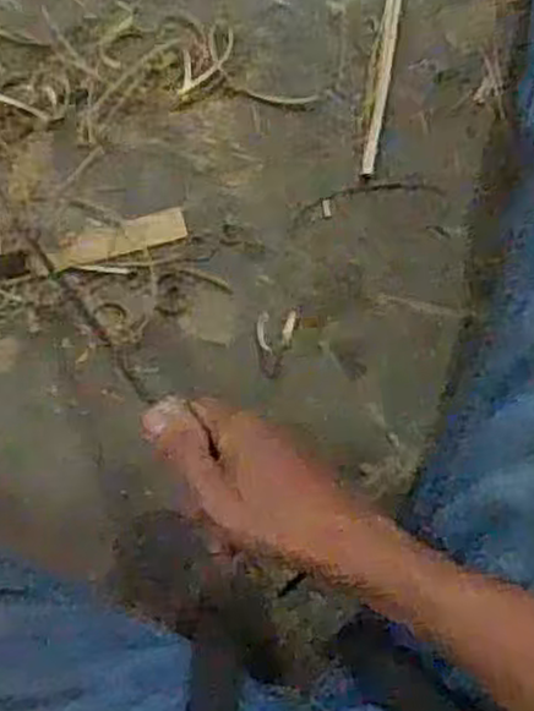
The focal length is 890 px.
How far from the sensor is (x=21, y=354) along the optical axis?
63.5 centimetres

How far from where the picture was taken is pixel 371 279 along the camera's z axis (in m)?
0.665

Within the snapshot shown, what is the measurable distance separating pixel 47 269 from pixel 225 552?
0.261 m

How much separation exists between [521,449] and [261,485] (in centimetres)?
14.3

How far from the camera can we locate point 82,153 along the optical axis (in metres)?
0.640

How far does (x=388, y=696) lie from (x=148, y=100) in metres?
0.435

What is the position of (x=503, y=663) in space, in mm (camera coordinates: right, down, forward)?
(108, 141, 417)

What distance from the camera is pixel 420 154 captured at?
676 millimetres

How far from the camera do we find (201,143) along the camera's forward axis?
2.133ft

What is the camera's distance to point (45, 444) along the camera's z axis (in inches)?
25.25

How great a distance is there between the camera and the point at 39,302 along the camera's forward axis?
632 millimetres

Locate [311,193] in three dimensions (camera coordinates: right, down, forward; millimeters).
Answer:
(33, -120, 659)

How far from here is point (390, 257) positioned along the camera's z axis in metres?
0.667

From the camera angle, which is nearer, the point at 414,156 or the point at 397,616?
the point at 397,616

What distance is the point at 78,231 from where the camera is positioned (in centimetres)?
63.5

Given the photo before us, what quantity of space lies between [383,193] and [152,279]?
0.186 meters

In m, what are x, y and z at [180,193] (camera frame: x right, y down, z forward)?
(-0.063, -0.118, 0.645)

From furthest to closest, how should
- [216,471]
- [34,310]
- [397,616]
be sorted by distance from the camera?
[34,310]
[216,471]
[397,616]

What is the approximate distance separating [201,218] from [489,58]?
0.848 feet

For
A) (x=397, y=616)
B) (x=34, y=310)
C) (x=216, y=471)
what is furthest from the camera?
(x=34, y=310)

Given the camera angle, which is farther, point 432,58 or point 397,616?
point 432,58

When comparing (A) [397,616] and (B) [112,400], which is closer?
(A) [397,616]

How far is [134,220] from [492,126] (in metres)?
0.283
